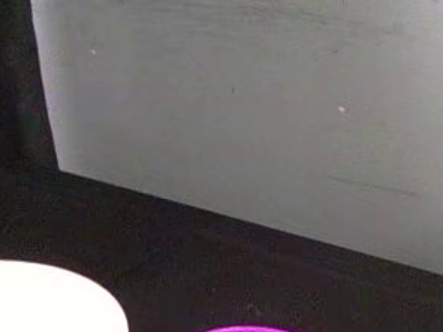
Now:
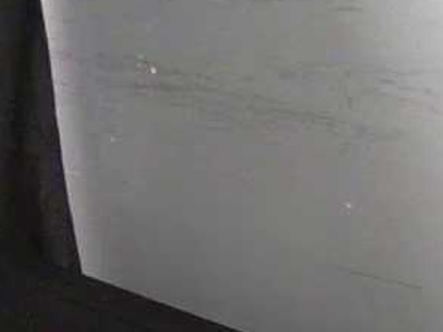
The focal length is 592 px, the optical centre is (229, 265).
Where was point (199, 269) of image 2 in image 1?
[186, 188]
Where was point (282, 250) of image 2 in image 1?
[272, 162]
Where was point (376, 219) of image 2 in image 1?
[370, 122]
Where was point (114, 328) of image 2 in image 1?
[101, 216]
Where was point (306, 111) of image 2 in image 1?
[297, 9]
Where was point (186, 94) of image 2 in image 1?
out of view
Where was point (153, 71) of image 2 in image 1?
out of view
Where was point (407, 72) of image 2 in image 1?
out of view
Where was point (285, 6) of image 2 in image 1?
out of view
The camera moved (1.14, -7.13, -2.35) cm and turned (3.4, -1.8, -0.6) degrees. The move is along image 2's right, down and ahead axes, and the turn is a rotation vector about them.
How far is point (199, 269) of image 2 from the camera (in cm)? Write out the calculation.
In image 1: (186, 188)
Lens distortion: small
Corrected for the turn = (186, 188) rotated by (-3.4, 1.8, 0.6) degrees = (205, 223)
Parallax in y = 223 − 269 = -46 px
Pixels from centre = 223 − 265 = -42 px
Depth = (focal length × move down − pixels from centre × move ahead) ÷ parallax = (592 × (-7.13) − (-42) × (-2.35)) ÷ (-46) = (-4220.96 − 98.7) ÷ (-46) = -4319.66 ÷ (-46) = 93.9 cm
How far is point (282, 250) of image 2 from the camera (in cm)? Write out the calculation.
In image 1: (272, 162)
Lens distortion: small
Corrected for the turn = (272, 162) rotated by (-3.4, 1.8, 0.6) degrees = (291, 198)
Parallax in y = 198 − 250 = -52 px
Pixels from centre = 198 − 265 = -67 px
Depth = (focal length × move down − pixels from centre × move ahead) ÷ parallax = (592 × (-7.13) − (-67) × (-2.35)) ÷ (-52) = (-4220.96 − 157.45) ÷ (-52) = -4378.41 ÷ (-52) = 84.2 cm
